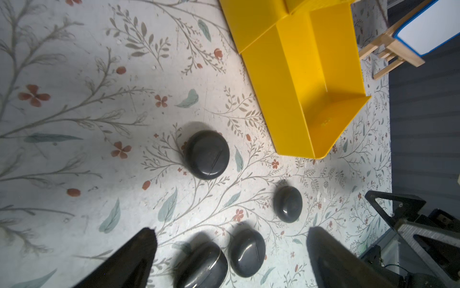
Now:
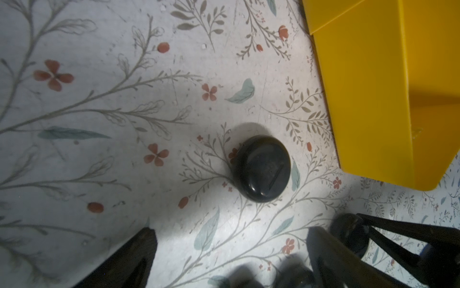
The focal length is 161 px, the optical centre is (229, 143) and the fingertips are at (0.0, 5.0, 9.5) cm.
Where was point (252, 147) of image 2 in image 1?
[196, 139]
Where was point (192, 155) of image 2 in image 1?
[150, 149]
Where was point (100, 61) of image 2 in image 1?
[71, 83]
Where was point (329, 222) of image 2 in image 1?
[272, 195]
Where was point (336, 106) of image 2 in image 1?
[265, 106]
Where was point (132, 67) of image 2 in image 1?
[96, 86]
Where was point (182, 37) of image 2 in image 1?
[135, 62]
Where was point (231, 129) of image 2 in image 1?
[181, 127]
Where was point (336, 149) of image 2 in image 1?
[271, 138]
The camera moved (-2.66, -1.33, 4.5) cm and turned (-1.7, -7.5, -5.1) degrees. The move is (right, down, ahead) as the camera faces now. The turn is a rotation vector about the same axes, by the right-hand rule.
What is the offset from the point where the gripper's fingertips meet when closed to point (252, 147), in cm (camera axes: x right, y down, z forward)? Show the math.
In image 1: (196, 139)
Lens distortion: small
Corrected for the turn = (196, 139) rotated by (1.7, 7.5, 5.1) degrees = (218, 132)
Shift in x = 218 - 252 = -34 px
Pixels from centre = 218 - 229 = -11 px
Depth = (focal length * move right - pixels from centre * move ahead) / shift = (161 * (-2.66) - (-11) * 4.5) / (-34) = (-428.26 - (-49.5)) / (-34) = -378.76 / (-34) = 11.1 cm
Right of the camera = (x - centre x) * depth / focal length = (252 - 229) * 11.1 / 161 = 1.6 cm
Down from the camera = (y - centre y) * depth / focal length = (147 - 143) * 11.1 / 161 = 0.3 cm
From the fingertips = (right, down, depth) - fingertips = (1.6, 0.3, 11.1) - (0.0, 5.0, 9.5) = (1.6, -4.7, 1.6) cm
Would the fingertips close on that exact spot? no
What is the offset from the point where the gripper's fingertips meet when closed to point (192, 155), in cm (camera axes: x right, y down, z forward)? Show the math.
In image 1: (150, 149)
Lens distortion: small
Corrected for the turn = (150, 149) rotated by (1.7, 7.5, 5.1) degrees = (175, 138)
Shift in x = 175 - 192 = -17 px
Pixels from centre = 175 - 229 = -54 px
Depth = (focal length * move right - pixels from centre * move ahead) / shift = (161 * (-2.66) - (-54) * 4.5) / (-17) = (-428.26 - (-243)) / (-17) = -185.26 / (-17) = 10.9 cm
Right of the camera = (x - centre x) * depth / focal length = (192 - 229) * 10.9 / 161 = -2.5 cm
Down from the camera = (y - centre y) * depth / focal length = (155 - 143) * 10.9 / 161 = 0.8 cm
From the fingertips = (right, down, depth) - fingertips = (-2.5, 0.8, 10.9) - (0.0, 5.0, 9.5) = (-2.5, -4.2, 1.4) cm
Would the fingertips close on that exact spot? no
